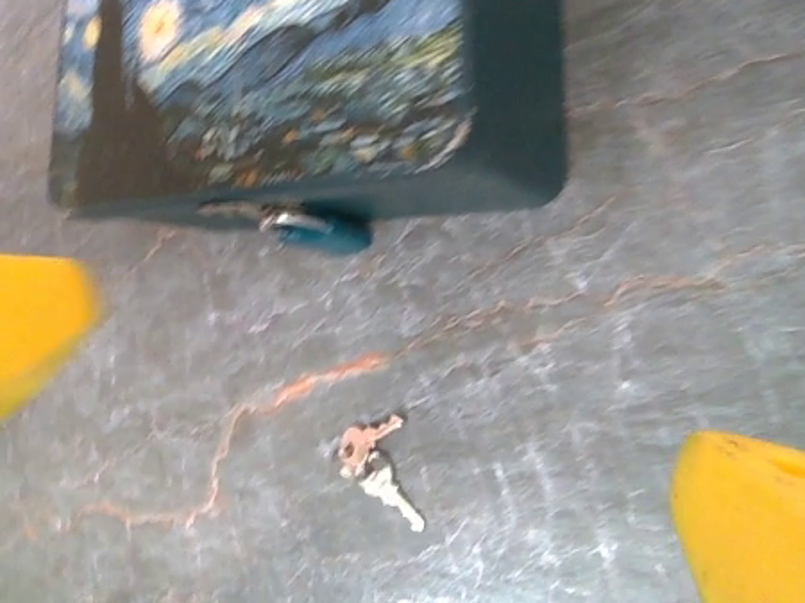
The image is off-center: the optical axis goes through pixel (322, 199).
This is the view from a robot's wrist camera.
[request] the fingertips are the origin. camera axes are x right, y down, z forward. where is the silver key, in centimeters?
[reply] (1.9, 6.3, 15.0)
